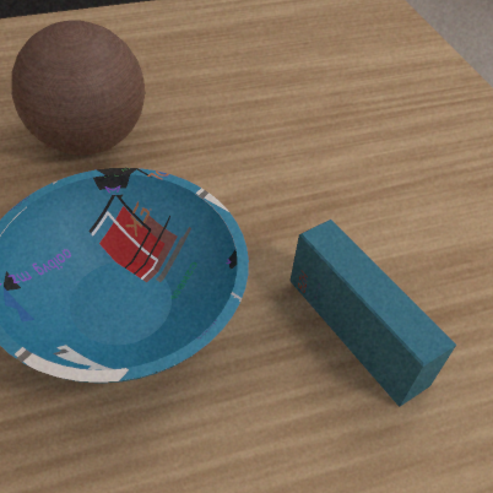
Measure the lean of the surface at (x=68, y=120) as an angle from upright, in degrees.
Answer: approximately 10°
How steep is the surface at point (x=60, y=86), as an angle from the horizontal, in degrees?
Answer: approximately 51°
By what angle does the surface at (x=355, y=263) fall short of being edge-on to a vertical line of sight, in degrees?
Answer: approximately 90°
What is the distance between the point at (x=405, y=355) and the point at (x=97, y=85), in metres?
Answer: approximately 0.179 meters
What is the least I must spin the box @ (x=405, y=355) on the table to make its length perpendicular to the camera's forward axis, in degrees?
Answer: approximately 56°
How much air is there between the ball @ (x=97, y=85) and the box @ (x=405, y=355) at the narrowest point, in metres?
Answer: approximately 0.109 meters
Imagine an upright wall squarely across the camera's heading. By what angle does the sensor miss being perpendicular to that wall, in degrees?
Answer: approximately 40°
